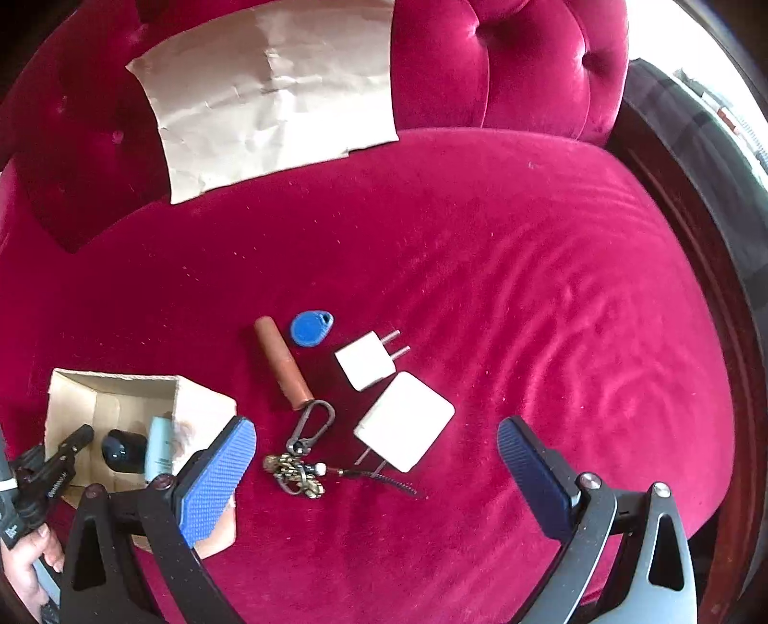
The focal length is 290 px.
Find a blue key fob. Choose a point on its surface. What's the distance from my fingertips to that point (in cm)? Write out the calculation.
Where the fingertips would meet: at (383, 412), depth ≈ 12.9 cm
Blue key fob: at (309, 329), depth ≈ 21.6 cm
Ahead = object depth - fingertip depth = 21.6 - 12.9 = 8.7 cm
Right of the fingertips ≈ -5.4 cm
Down from the fingertips ≈ -3.9 cm
Straight-line distance = √(ahead² + right² + down²) = √(8.7² + (-5.4)² + (-3.9)²) = 11.0 cm
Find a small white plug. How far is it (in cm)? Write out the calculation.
Pixel: (367, 360)
Edge pixels: (363, 336), (386, 376)
Apparent span = √((386 - 363)² + (376 - 336)²) = 46 px
Real span ≈ 3.0 cm
Distance from the camera = focal length · real span / apparent span = 290 · 3.0 / 46 = 18.9 cm
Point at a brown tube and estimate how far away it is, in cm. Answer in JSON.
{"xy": [283, 369], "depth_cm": 19.7}
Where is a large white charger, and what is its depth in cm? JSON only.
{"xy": [405, 422], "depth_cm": 16.9}
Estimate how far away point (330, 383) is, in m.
0.206
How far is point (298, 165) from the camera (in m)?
0.296
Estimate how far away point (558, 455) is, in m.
0.075
